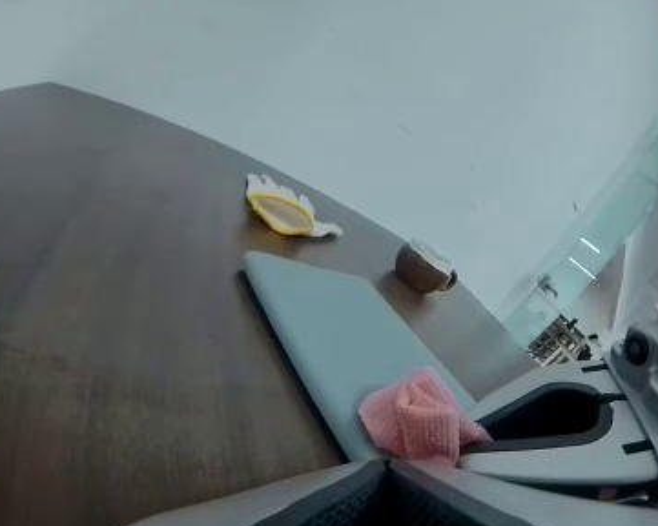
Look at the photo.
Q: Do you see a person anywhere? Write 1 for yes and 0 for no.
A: 0
